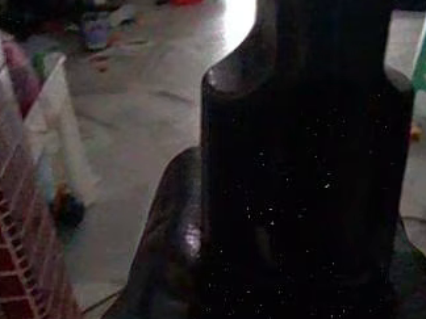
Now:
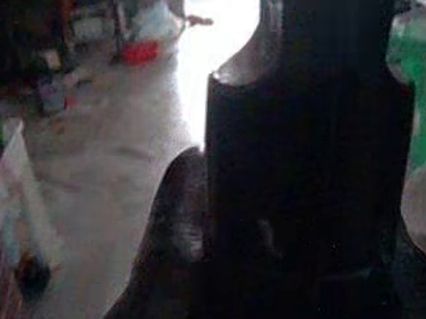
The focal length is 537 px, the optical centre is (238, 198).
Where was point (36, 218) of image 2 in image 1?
[73, 154]
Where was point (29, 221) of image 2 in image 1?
[66, 156]
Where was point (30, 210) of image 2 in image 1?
[68, 146]
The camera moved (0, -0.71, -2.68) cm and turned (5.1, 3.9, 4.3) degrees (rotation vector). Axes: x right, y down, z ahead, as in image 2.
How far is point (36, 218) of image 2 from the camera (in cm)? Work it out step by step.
Same point in image 1: (73, 154)
Lens distortion: small
With the camera's turn undone = (73, 154) rotated by (-5.1, -3.9, -4.3) degrees = (31, 216)
Shift in x = 31 - 36 = -5 px, too small to triangulate
Estimated depth: about 128.1 cm
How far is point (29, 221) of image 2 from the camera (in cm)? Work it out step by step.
Same point in image 1: (66, 156)
Lens distortion: small
With the camera's turn undone = (66, 156) rotated by (-5.1, -3.9, -4.3) degrees = (24, 218)
Shift in x = 24 - 29 = -5 px, too small to triangulate
Estimated depth: about 126.2 cm
